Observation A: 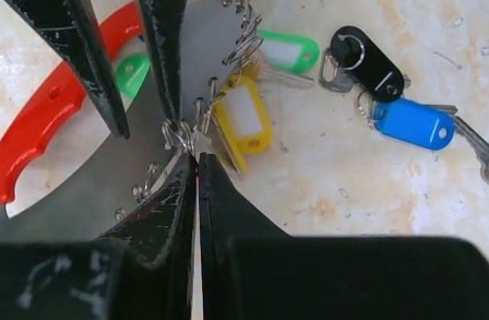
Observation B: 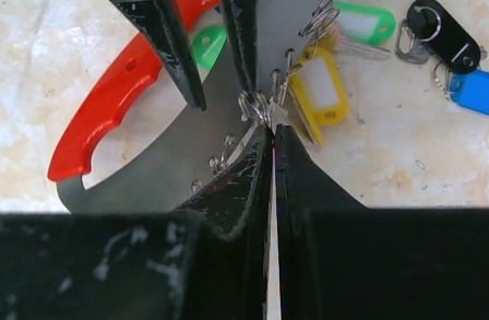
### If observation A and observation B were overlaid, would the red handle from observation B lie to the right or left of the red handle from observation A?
right

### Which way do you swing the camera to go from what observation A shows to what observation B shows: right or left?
left

